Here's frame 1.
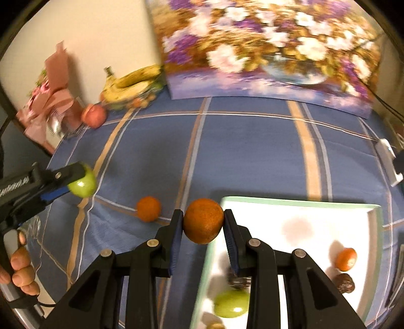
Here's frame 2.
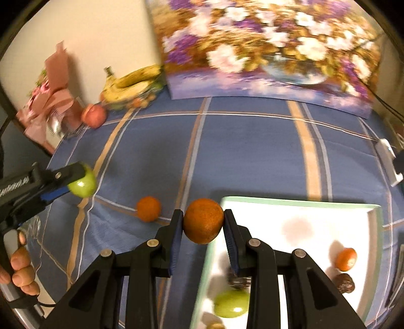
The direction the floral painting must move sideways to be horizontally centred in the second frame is left.
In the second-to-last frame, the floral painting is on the right.
